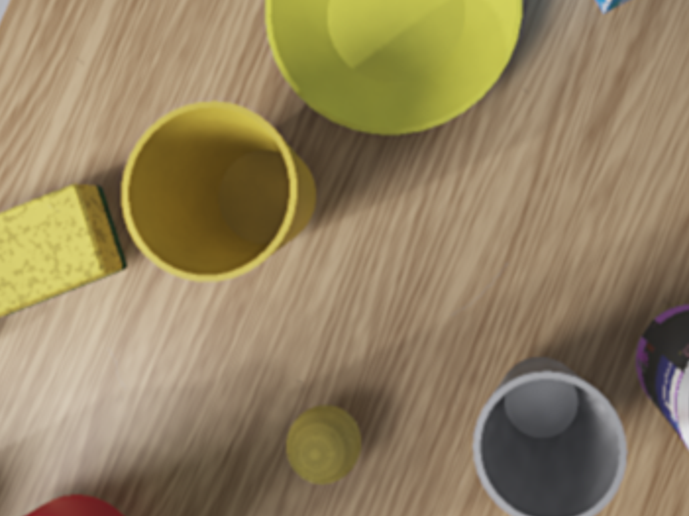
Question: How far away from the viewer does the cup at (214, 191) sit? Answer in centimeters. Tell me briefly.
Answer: 50.0 cm, roughly.

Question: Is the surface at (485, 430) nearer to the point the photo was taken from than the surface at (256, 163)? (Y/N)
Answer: Y.

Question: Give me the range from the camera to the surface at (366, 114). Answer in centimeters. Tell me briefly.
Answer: Its depth is about 47.0 cm.

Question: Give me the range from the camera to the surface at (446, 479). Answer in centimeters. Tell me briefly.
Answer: Somewhere near 48.9 cm.

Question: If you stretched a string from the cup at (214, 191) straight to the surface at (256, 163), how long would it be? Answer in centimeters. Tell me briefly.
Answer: I'd say 3.0 cm.

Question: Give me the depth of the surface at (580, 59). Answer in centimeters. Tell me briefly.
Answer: It's roughly 45.9 cm from the lens.

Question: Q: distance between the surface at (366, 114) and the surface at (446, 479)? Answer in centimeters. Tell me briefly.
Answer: The distance is about 22.1 cm.

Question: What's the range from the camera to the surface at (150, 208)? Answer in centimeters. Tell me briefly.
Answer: That's 43.6 cm.

